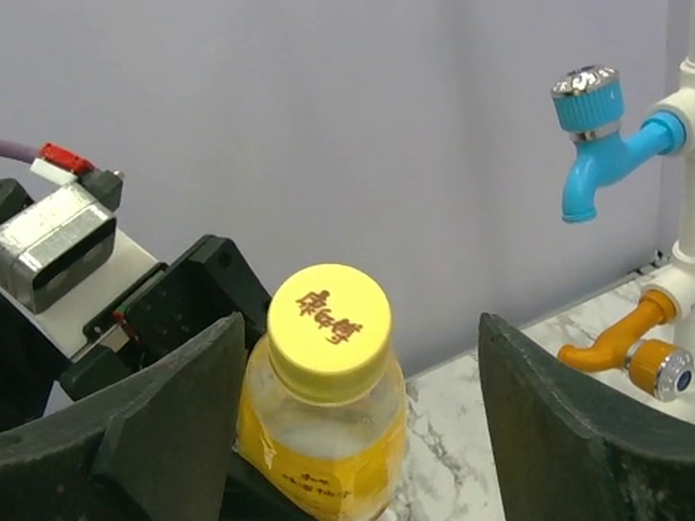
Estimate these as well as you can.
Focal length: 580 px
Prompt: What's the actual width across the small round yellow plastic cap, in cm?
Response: 2.8

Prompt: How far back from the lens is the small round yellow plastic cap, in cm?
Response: 13.5

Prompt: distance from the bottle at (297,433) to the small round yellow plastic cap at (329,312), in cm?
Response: 7.4

